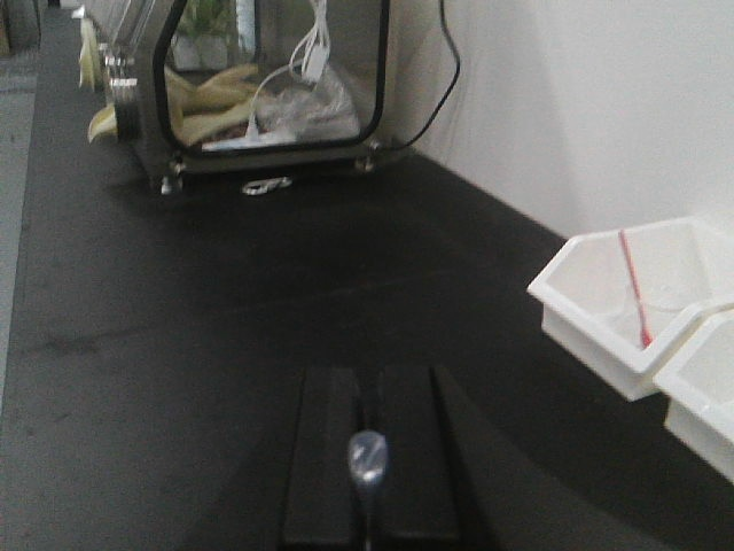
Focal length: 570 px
Prompt: At what distance from the camera does pixel column 236, row 76 appear? Give it in inches. A rough figure will do.
Response: about 42 inches

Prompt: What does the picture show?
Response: A black tabletop with white plastic bins on the right and a clear-fronted glove box with pale gloves at the back, seen from a gripper camera.

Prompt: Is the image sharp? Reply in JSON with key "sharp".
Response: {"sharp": false}

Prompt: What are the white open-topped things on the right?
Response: White plastic bins

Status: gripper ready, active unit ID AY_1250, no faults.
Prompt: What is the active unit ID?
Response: AY_1250

